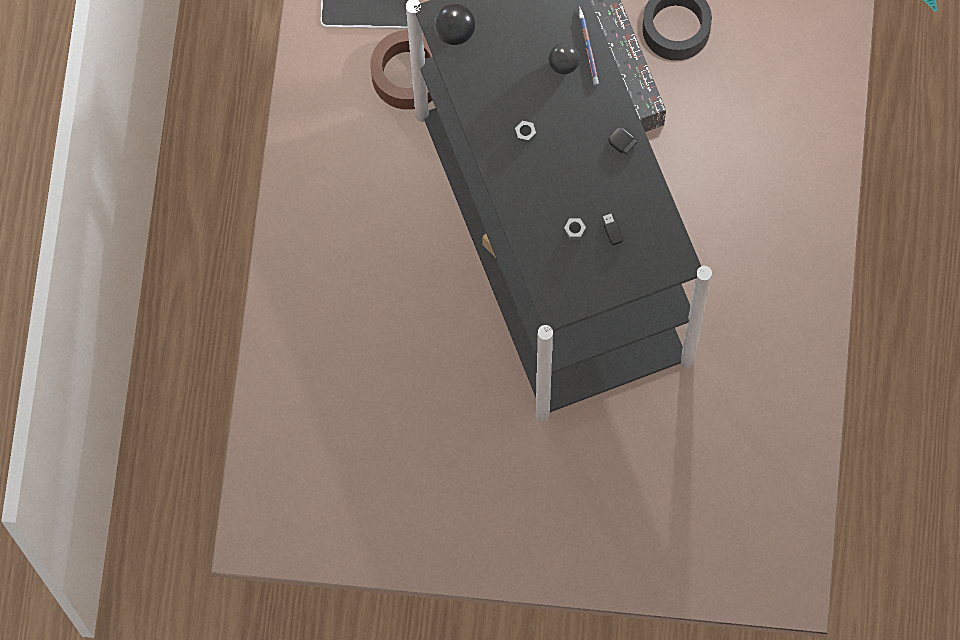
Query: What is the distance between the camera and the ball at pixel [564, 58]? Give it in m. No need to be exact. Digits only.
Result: 4.6
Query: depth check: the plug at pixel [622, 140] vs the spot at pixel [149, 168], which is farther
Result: spot at pixel [149, 168]
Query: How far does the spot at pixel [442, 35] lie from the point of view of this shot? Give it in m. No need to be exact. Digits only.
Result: 4.6
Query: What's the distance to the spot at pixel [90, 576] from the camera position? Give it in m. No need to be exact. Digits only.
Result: 5.4
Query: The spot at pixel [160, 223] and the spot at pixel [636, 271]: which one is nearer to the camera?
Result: spot at pixel [636, 271]
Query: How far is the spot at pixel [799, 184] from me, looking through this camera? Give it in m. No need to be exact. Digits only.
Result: 5.1
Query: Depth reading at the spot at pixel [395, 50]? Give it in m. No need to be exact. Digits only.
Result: 5.1
